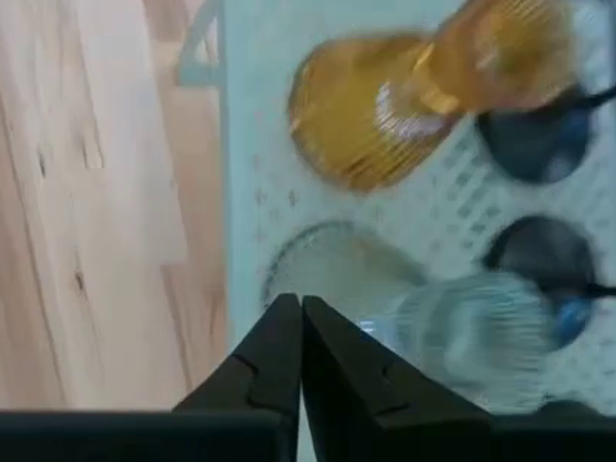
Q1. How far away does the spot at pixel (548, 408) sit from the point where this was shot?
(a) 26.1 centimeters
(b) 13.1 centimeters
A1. a

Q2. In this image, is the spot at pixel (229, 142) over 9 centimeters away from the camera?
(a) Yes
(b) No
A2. a

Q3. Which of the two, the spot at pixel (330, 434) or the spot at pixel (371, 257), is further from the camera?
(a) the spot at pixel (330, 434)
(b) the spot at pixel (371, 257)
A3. b

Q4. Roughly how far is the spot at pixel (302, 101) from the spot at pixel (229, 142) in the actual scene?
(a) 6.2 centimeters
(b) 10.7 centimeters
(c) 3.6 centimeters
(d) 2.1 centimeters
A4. c

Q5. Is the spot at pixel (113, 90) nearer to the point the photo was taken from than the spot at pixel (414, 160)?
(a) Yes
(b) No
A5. b

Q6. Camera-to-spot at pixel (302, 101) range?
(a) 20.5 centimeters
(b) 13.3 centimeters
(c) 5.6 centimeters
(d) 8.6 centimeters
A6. a

